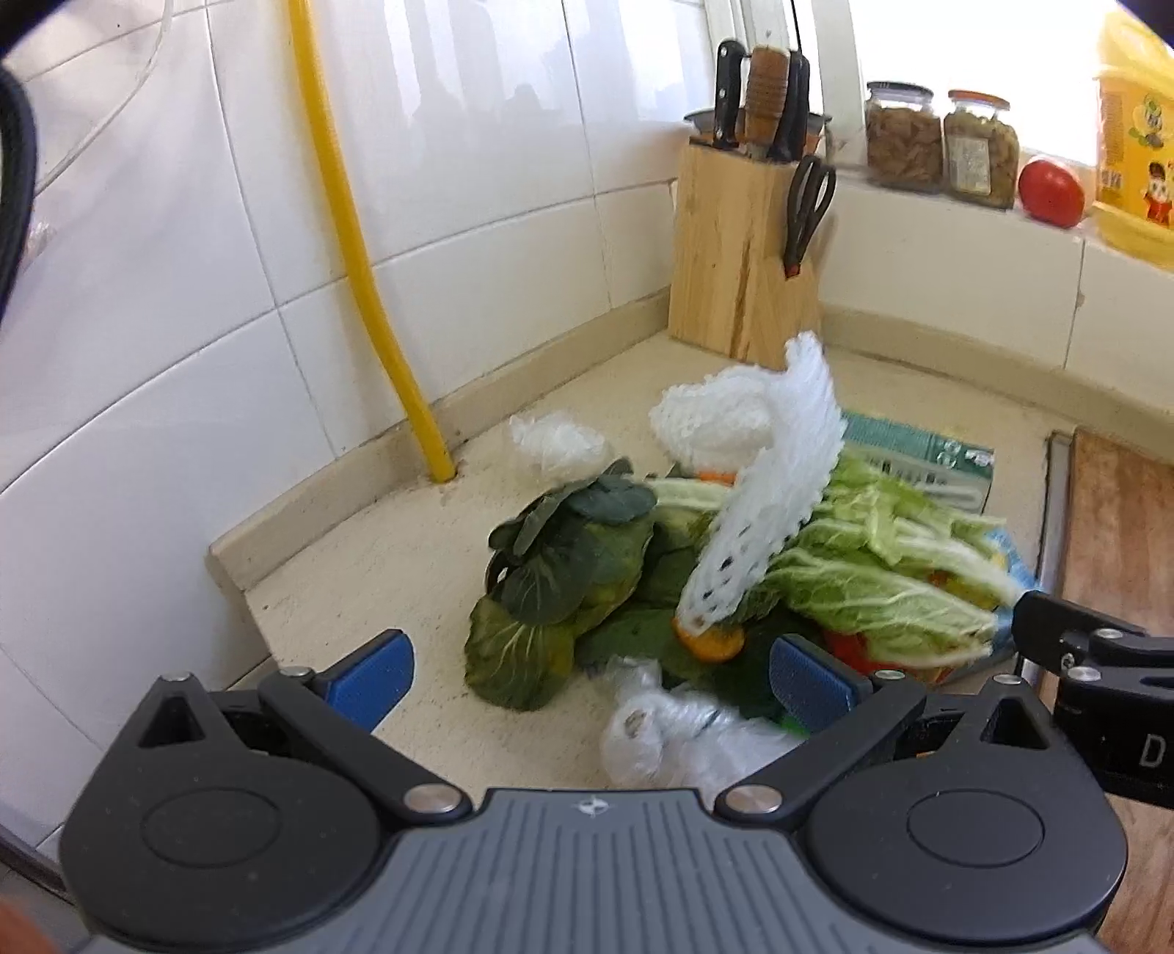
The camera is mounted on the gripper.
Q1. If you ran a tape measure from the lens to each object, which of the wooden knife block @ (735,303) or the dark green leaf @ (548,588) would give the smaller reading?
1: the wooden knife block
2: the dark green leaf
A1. 2

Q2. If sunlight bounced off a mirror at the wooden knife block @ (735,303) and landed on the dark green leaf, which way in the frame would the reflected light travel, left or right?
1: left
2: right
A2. 1

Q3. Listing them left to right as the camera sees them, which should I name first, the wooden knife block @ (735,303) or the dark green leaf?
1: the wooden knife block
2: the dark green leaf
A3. 2

